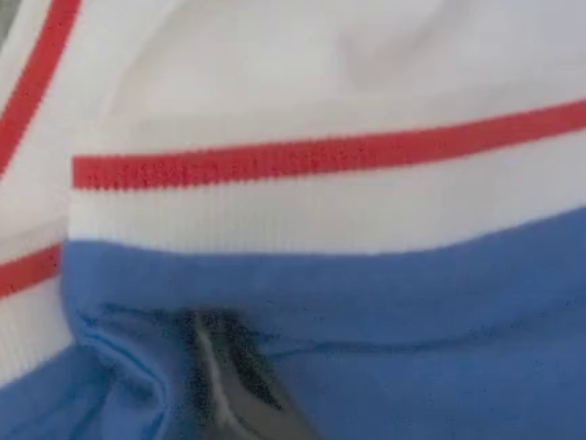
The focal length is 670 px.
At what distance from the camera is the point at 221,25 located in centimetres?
10.1

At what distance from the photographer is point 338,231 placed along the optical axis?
94mm

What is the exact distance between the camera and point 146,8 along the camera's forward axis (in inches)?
4.07

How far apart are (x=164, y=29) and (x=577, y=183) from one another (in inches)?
2.46

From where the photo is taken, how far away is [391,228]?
9.7 cm

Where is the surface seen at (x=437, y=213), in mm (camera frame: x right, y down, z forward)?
(18, -1, 100)

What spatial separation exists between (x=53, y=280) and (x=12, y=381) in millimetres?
14

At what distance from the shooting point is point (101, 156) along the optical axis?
8.4 cm

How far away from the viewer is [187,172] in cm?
8.7

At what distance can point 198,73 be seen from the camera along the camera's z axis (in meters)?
0.097

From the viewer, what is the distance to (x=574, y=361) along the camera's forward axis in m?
0.113

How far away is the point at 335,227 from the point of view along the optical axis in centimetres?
9.4

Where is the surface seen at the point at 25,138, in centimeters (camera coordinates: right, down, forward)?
(-3.8, -1.2, 9.2)

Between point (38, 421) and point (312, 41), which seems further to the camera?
point (312, 41)

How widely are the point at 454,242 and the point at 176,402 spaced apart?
43 millimetres

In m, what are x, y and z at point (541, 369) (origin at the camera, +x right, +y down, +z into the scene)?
(0.034, 0.021, 0.111)
